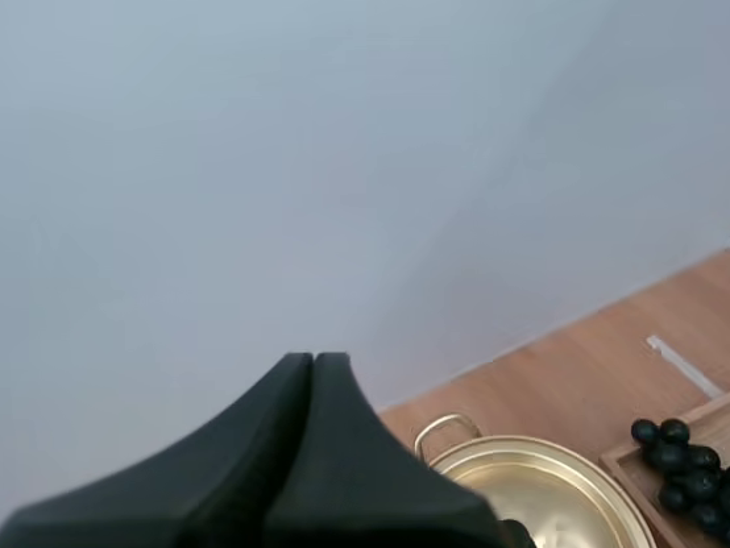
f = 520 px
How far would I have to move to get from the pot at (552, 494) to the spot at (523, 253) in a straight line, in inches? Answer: I'd say 8.1 inches.
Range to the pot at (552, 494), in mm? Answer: 354 millimetres from the camera.
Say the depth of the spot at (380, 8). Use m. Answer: That's 0.305 metres.
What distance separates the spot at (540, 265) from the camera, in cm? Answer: Depth: 48.5 centimetres.
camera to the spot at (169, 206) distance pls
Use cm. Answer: Estimated at 33.5 centimetres.
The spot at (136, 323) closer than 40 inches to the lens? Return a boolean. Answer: True
